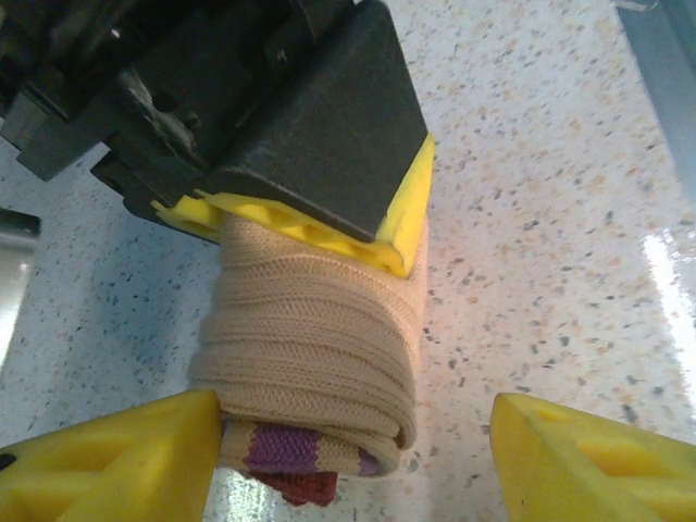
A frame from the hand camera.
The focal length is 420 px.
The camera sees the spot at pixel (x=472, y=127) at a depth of 6.8 inches.
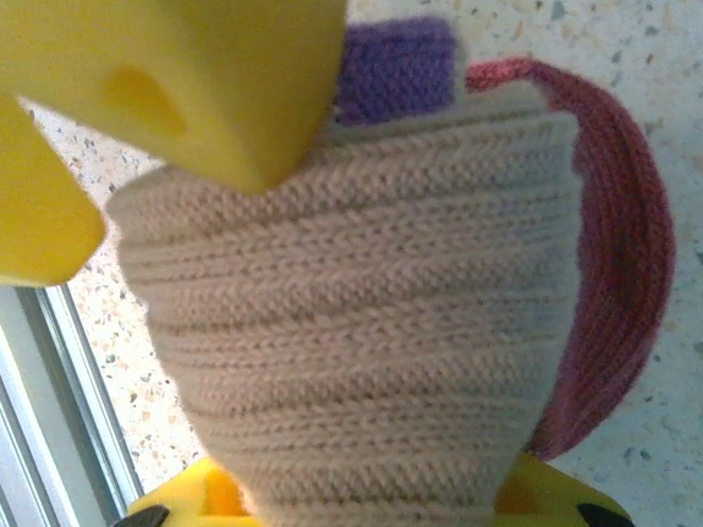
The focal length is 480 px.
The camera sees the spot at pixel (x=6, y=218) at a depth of 3.0 inches.
